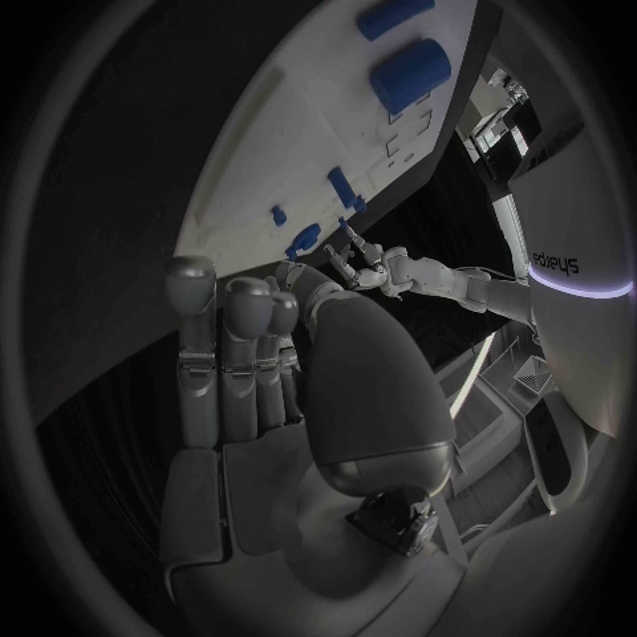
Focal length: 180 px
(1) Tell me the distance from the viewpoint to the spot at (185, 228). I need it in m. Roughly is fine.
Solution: 0.13m
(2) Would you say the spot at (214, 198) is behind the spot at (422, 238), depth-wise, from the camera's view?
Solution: no
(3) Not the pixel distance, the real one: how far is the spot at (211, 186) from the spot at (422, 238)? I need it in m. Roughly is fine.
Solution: 1.51m
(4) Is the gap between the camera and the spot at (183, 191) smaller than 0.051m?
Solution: no
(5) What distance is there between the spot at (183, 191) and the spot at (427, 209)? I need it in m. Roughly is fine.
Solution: 1.59m
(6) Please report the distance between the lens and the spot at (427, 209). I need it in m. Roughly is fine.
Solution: 1.16m
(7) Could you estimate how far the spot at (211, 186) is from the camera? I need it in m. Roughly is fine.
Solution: 0.10m
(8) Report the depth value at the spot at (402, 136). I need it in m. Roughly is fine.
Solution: 0.15m
